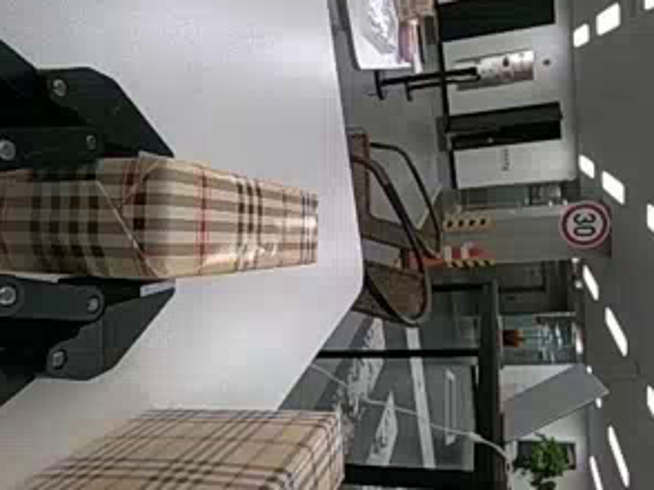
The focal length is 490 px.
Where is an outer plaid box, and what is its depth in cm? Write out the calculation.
Position in the image: (187, 451)
Edges: (81, 449), (341, 449)
Span in pixels = 341 - 81 = 260 px
Actual span ≈ 10.9 cm
Depth = focal length * actual span / span in pixels = 490 * 10.9 / 260 = 20.5 cm
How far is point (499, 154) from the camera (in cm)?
1033.9
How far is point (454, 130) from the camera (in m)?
10.406
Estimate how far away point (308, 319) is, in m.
0.459
